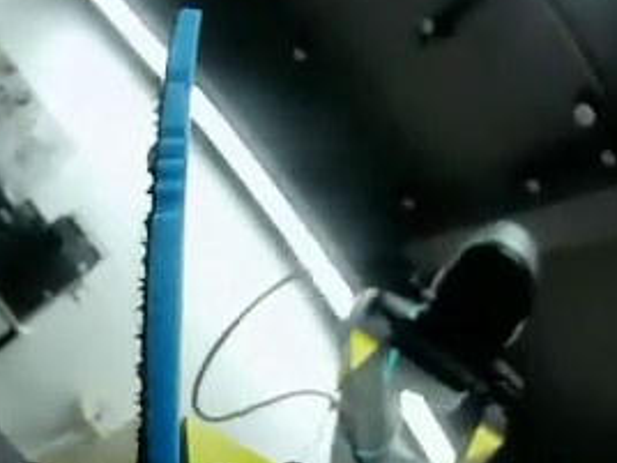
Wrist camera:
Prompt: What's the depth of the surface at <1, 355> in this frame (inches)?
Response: 99.0

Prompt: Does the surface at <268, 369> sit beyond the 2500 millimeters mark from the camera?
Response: Yes

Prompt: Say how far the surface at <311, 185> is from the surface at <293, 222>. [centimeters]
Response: 34.4

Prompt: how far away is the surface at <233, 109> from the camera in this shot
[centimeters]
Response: 325.3

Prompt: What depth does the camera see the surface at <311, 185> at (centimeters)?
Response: 340.1

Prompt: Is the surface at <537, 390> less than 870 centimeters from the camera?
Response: Yes

